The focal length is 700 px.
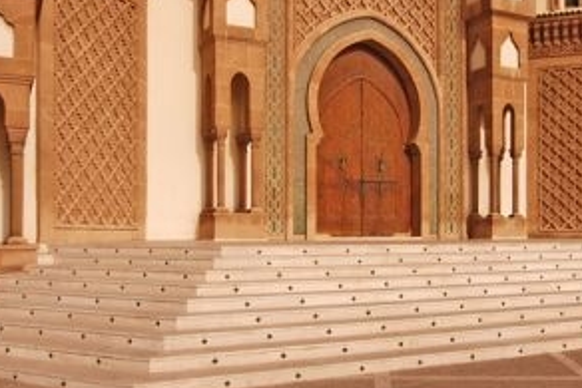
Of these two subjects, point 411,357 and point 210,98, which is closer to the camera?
point 411,357

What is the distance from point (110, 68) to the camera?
1003 centimetres

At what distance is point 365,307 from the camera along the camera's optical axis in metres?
6.93

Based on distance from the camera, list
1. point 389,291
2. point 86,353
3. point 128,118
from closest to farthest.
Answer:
1. point 86,353
2. point 389,291
3. point 128,118

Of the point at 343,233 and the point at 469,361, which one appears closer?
the point at 469,361

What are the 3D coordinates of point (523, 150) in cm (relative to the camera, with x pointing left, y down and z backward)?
(-429, -82, -1246)

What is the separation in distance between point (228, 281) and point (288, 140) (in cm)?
493

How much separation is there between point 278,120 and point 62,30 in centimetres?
349

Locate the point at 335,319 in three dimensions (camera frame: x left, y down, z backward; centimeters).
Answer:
(-44, 114, -655)

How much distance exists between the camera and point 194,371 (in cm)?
535

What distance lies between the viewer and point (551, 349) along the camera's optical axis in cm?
662

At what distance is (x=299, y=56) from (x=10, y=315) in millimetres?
6229

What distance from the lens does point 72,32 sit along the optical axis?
9516mm

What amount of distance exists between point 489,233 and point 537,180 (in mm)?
2316

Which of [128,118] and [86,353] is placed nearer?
[86,353]

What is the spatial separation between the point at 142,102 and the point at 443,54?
18.1ft

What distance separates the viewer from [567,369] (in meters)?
5.78

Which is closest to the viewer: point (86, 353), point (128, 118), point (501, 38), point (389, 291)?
point (86, 353)

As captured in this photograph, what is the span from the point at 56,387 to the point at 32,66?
4.29 meters

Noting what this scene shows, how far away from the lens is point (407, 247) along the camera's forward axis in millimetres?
8400

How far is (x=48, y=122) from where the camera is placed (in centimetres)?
906

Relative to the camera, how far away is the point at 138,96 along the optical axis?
10419 mm

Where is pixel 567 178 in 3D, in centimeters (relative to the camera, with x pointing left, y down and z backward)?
(-551, -32, -1342)
